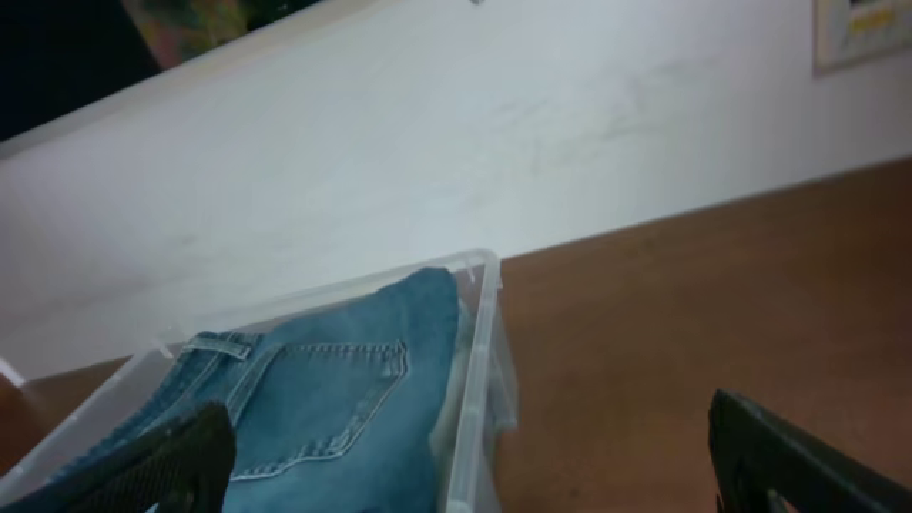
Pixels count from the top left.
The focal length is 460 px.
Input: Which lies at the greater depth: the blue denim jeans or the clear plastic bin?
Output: clear plastic bin
